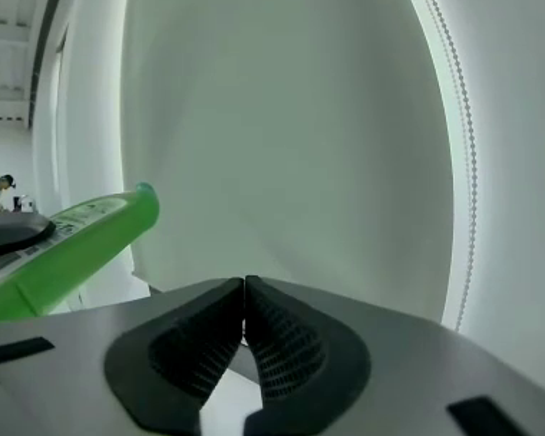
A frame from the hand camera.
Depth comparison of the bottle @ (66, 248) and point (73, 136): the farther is point (73, 136).
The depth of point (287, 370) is 8 centimetres.
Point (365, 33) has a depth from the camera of 20 centimetres.
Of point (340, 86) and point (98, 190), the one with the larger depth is point (98, 190).
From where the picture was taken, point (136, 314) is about 7 centimetres away.
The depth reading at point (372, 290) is 28 centimetres.
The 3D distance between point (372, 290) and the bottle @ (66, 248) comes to 33 centimetres.
